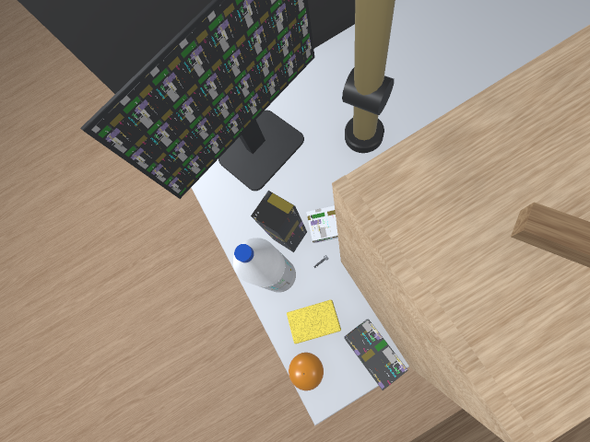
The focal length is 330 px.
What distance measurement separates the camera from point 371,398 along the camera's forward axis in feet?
4.212

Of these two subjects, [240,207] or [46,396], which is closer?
[240,207]

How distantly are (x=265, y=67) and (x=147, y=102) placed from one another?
293mm

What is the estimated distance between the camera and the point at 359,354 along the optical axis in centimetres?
69.7

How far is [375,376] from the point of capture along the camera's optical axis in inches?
26.81

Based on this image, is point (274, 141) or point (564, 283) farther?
point (274, 141)

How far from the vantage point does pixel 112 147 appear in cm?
56.9

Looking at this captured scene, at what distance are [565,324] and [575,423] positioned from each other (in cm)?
7.5

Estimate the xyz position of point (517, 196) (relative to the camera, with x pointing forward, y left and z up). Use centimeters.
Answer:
(31.5, -21.3, 2.3)

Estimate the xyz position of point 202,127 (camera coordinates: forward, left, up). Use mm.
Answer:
(706, 199, 200)

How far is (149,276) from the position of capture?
1.566 m

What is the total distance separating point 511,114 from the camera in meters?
0.339

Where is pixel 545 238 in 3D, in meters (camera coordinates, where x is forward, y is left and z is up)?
(0.279, -0.212, -0.014)

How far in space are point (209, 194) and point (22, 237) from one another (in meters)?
1.441

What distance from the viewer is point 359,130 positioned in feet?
2.755

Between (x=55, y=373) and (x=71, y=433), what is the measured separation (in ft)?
0.878

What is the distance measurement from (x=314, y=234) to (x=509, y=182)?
0.545 m

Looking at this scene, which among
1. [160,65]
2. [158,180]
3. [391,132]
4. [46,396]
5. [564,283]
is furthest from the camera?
[46,396]

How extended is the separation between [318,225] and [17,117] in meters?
2.164

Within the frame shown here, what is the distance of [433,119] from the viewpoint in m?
0.905

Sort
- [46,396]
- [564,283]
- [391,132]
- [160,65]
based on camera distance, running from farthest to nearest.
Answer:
[46,396], [391,132], [160,65], [564,283]

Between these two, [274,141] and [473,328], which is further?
[274,141]

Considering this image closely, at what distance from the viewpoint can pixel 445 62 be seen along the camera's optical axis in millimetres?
949
